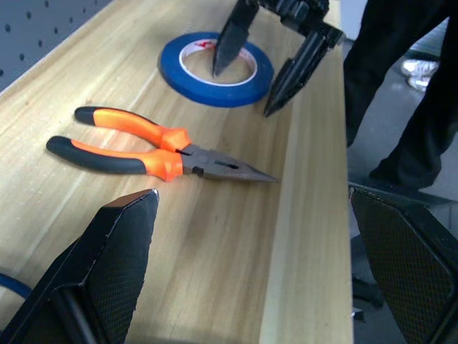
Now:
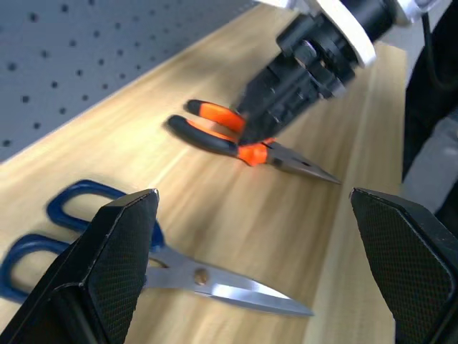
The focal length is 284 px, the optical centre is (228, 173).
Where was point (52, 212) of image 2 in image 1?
out of view
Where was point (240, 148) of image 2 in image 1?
[148, 163]
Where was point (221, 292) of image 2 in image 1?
out of view
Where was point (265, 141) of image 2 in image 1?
[178, 147]
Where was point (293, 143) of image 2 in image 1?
[217, 138]
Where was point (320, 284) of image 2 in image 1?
[265, 320]
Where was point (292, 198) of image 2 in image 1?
[222, 213]
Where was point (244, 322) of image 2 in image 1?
out of view
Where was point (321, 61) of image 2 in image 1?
moved
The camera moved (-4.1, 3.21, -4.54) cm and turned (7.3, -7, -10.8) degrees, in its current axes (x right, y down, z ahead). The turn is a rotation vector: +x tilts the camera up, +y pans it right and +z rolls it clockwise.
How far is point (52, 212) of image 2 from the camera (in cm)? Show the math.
Same point in image 1: out of view, so can't triangulate
Depth by eye ~ 18.3 cm
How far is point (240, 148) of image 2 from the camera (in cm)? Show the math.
Same point in image 1: (148, 163)
Lens distortion: small
Without the rotation = (148, 163) rotated by (-7.3, 7, 10.8) degrees = (184, 188)
Parallax in x = 184 - 240 = -56 px
Pixels from centre = 184 - 228 = -44 px
Depth = (focal length * move right - pixels from centre * move ahead) / parallax = (284 * (-4.1) - (-44) * (-4.54)) / (-56) = (-1164.4 - 199.76) / (-56) = -1364.16 / (-56) = 24.4 cm
